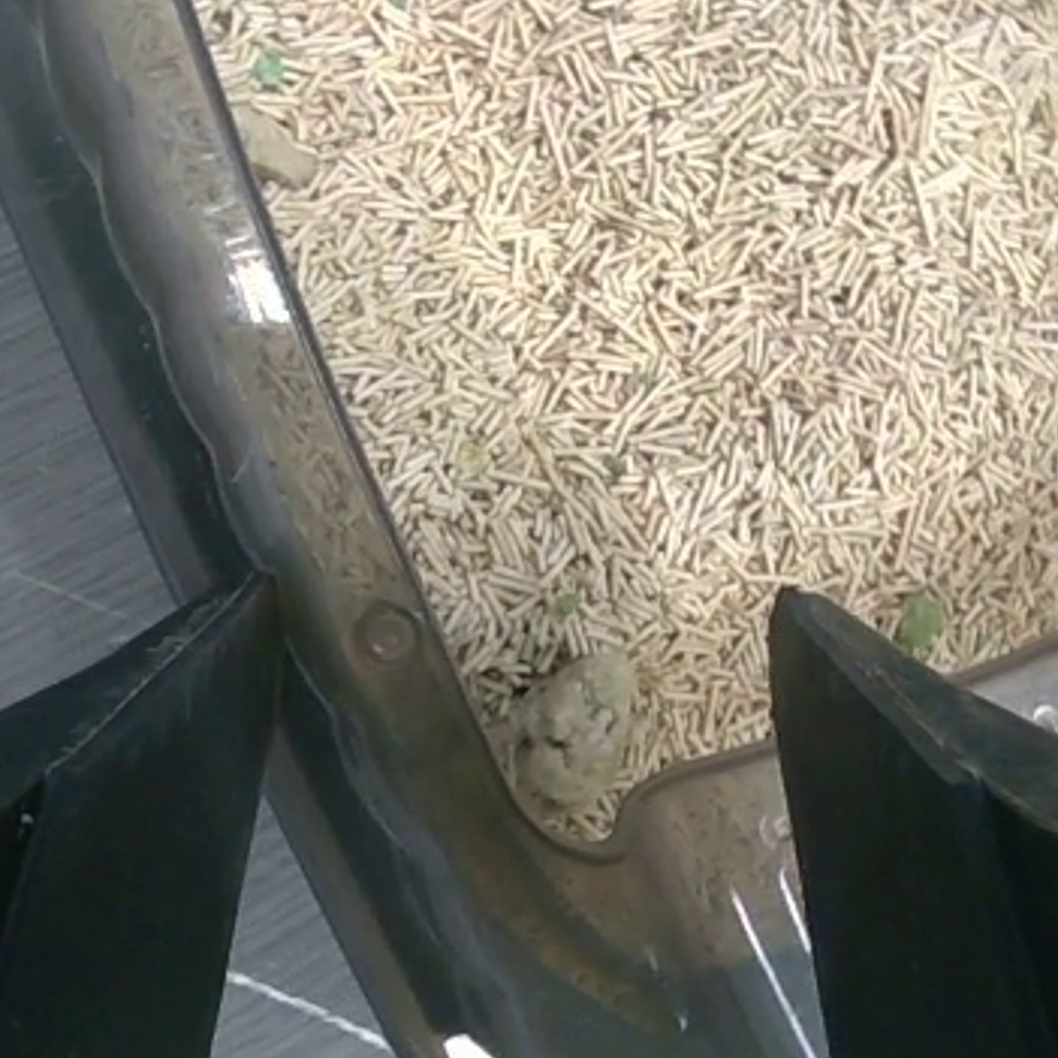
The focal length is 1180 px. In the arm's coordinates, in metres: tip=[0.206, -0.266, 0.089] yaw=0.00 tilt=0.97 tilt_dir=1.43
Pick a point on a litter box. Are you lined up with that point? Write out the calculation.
Litter box: pixel (604, 1011)
Going straight down, the gripper lands at: (467, 596)
Offset right in the picture ≈ 0.008 m
Offset up in the picture ≈ -0.046 m
Picture right, in the arm's axes = (cos(yaw), sin(yaw)) = (cos(0.00), sin(0.00)) = (1.000, 0.000)
Picture up, in the arm's axes = (-sin(yaw), cos(yaw)) = (0.000, 1.000)
Move = offset right * picture right + offset up * picture up = 0.008 * (1.000, 0.000) + (-0.046) * (0.000, 1.000) = (0.008, -0.046) m
Goal = tip + move = (0.206, -0.266) + (0.008, -0.046) = (0.214, -0.312) m
Distance to move = sqrt(0.008^2 + (-0.046)^2) = 0.047 m
Lined up (within 0.02 m)? 0.047 >= 0.02, so no
